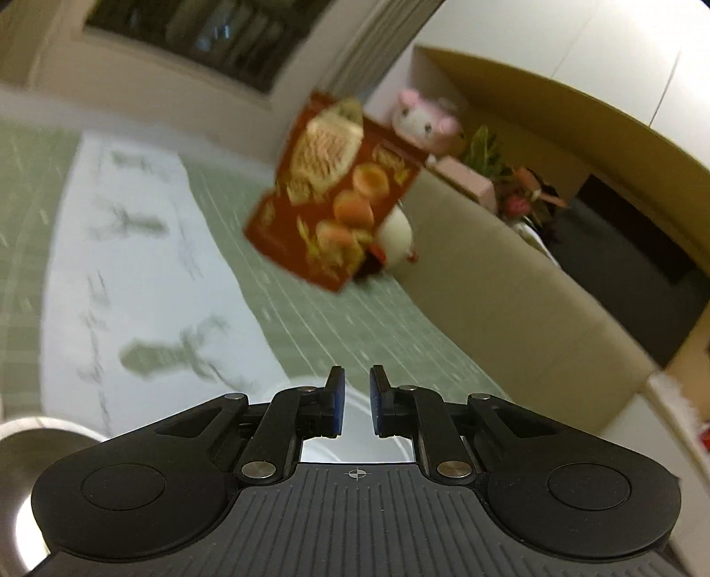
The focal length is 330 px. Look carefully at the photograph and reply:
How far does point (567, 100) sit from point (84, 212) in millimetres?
1339

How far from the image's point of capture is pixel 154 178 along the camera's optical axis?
1.986ft

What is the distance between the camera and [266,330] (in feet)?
1.505

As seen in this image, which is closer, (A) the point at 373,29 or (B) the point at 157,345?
(B) the point at 157,345

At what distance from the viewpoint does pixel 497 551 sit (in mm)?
37

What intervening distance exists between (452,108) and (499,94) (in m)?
0.243

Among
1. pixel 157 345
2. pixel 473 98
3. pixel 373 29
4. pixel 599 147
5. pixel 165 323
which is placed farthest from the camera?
pixel 373 29

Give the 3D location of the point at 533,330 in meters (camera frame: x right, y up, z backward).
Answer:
(0.416, -0.089, -0.699)

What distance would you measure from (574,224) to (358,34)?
5.790 ft

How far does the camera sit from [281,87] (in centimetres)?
183.5

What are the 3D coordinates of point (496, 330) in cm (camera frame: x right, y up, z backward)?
(34.3, -9.3, -76.0)

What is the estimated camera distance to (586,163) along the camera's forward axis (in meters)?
1.117

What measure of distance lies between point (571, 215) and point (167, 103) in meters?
2.189

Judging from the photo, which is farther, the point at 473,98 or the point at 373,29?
the point at 373,29

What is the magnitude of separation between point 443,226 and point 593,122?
0.698 m

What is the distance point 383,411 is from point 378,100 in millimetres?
1579

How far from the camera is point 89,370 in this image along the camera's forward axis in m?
0.233

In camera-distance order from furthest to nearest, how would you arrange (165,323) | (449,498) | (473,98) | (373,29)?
1. (373,29)
2. (473,98)
3. (165,323)
4. (449,498)

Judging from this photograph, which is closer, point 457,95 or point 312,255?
point 312,255

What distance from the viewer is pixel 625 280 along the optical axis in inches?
35.33

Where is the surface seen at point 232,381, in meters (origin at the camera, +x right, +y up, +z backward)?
(-0.139, -0.100, -0.345)

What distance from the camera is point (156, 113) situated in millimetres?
1511

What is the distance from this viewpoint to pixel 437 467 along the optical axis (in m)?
0.061
